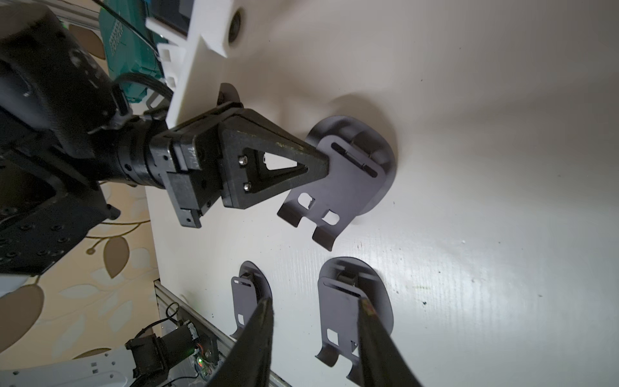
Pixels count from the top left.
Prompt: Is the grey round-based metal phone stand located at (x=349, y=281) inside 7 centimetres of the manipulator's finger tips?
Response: No.

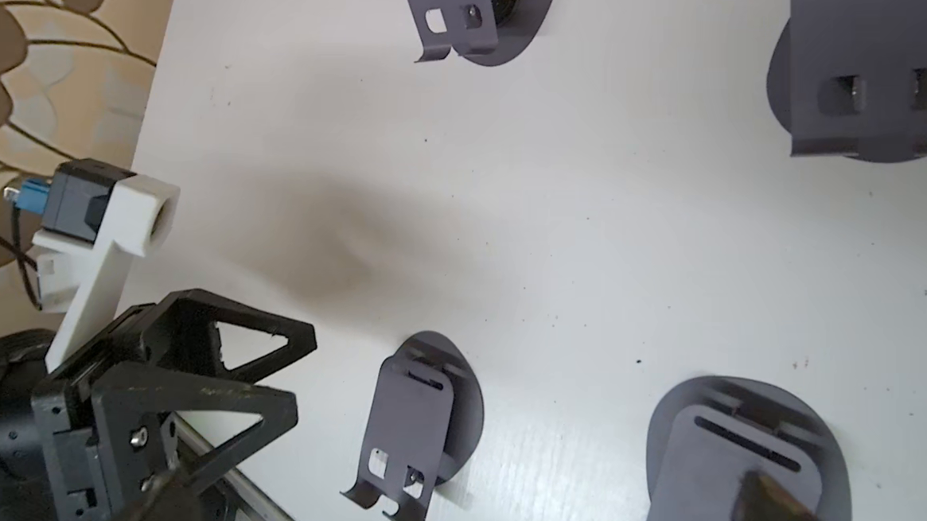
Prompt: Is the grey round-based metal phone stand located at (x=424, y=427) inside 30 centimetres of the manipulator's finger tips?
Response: Yes.

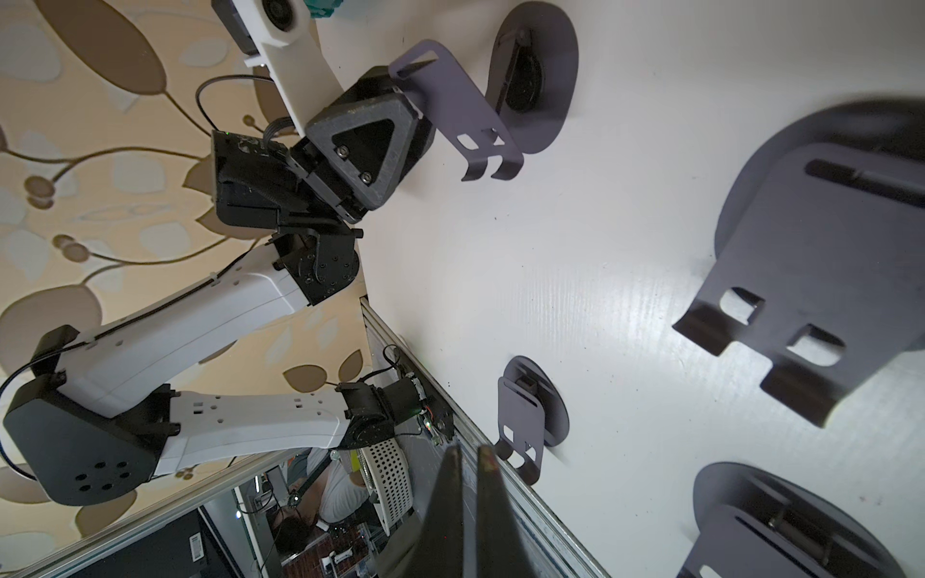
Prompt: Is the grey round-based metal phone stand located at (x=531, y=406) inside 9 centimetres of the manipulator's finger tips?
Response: No.

